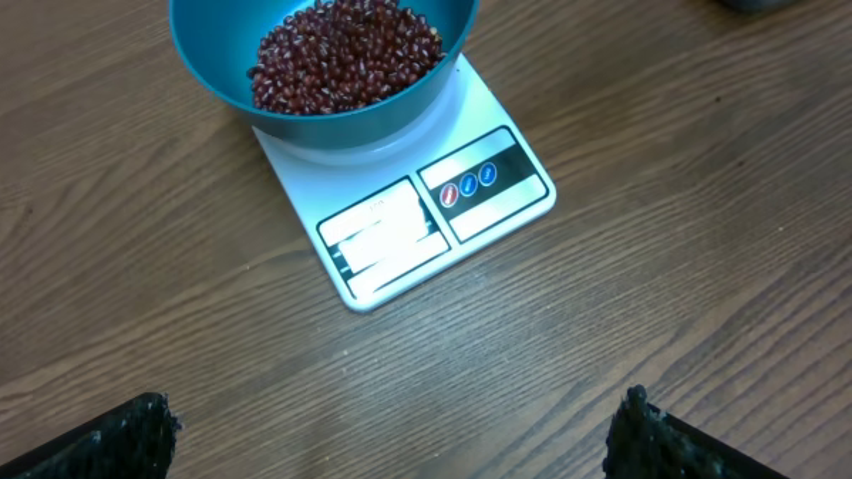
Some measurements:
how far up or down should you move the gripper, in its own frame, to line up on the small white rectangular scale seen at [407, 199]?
It's 0.024 m down in the gripper's frame.
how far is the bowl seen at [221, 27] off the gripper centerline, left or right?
It's 0.109 m to the left.
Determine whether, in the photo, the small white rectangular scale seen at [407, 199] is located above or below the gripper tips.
The small white rectangular scale seen at [407, 199] appears above the gripper tips in the photo.
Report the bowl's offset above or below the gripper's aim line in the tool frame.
Roughly 0.075 m up.
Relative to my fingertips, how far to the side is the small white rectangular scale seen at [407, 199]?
Something like 0.006 m to the right.
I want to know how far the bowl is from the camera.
Close to 0.281 m.
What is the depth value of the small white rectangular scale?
The depth is 0.293 m.
